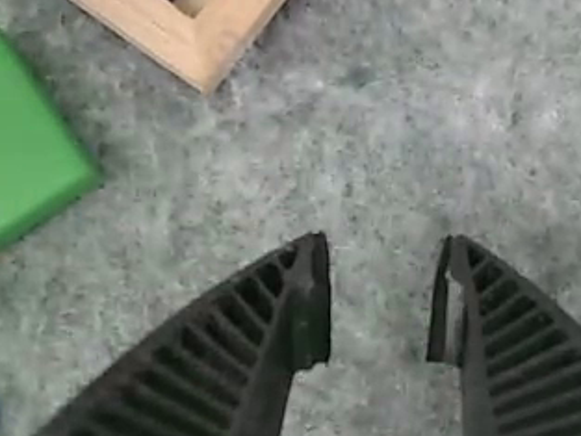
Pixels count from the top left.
What's the range from the camera to point (143, 353)?
[a] 6 centimetres
[b] 3 centimetres
[c] 10 centimetres
[d] 2 centimetres
-> c
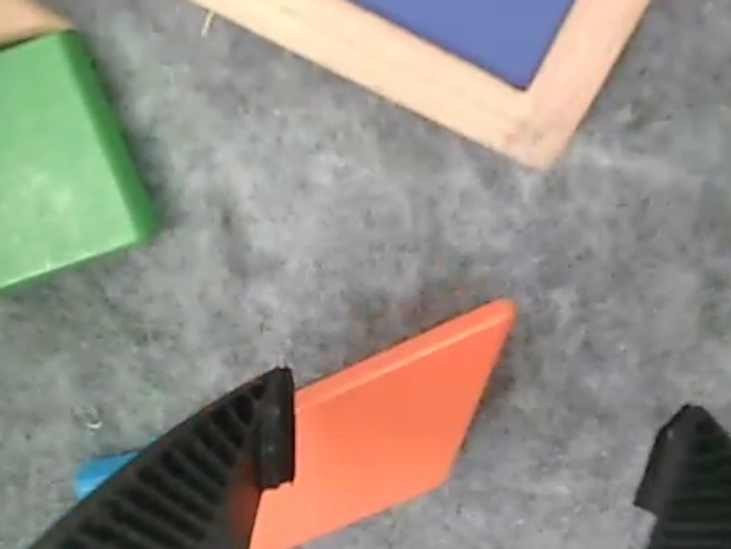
What's the range from the camera to point (525, 484)?
[a] 29 centimetres
[b] 15 centimetres
-> b
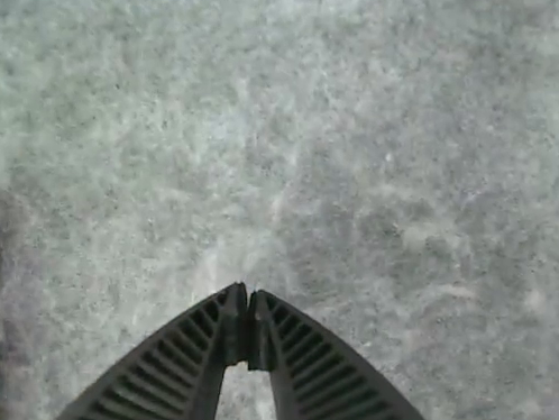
What's the range from the camera to point (93, 264)?
[a] 10 centimetres
[b] 16 centimetres
-> b
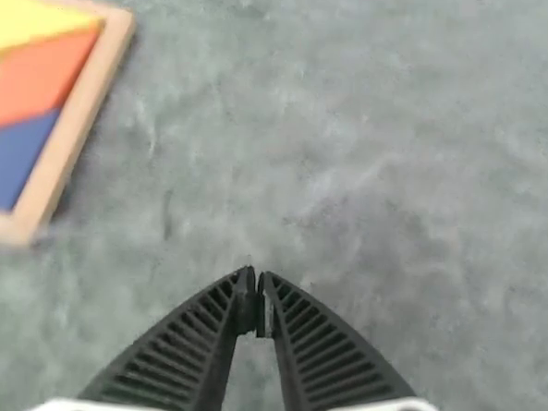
What's the range from the camera to point (120, 375)?
[a] 15 centimetres
[b] 8 centimetres
-> b
